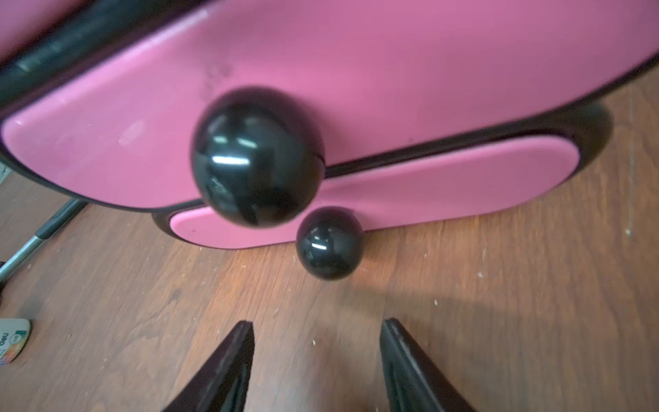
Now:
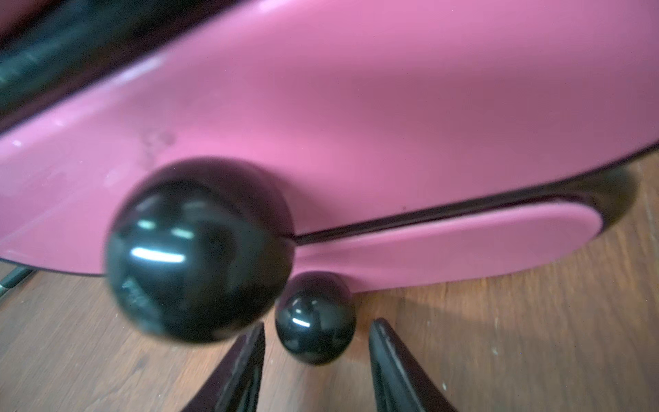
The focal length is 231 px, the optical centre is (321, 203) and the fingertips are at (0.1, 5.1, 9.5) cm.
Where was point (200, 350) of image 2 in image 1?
[226, 281]
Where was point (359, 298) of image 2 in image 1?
[367, 234]
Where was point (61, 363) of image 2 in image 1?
[104, 298]
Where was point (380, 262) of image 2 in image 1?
[387, 197]
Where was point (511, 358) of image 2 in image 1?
[495, 280]
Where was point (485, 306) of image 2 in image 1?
[476, 240]
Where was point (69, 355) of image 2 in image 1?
[109, 291]
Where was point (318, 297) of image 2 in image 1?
[333, 226]
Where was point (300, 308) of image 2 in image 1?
[318, 235]
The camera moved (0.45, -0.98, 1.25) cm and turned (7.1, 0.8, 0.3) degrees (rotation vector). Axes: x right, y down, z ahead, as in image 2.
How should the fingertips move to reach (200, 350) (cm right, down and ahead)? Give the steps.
Match in image 1: (226, 281)
Lens distortion: small, but non-square pixels can throw off triangulation
Estimated depth ≈ 13.0 cm
Right of the camera ≈ -6.8 cm
Down from the camera ≈ 7.7 cm
Offset = (right, down, depth) - fingertips = (-6.8, 7.7, 13.0) - (0.1, 5.1, 9.5) = (-6.9, 2.6, 3.5) cm
Is that point where the fingertips would close? no
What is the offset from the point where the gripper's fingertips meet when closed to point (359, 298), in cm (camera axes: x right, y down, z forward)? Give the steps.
Match in image 1: (367, 234)
Lens distortion: small, but non-square pixels can throw off triangulation
Estimated depth ≈ 11.3 cm
Right of the camera ≈ 1.9 cm
Down from the camera ≈ 4.4 cm
Offset = (right, down, depth) - fingertips = (1.9, 4.4, 11.3) - (0.1, 5.1, 9.5) = (1.8, -0.7, 1.8) cm
Is that point where the fingertips would close? no
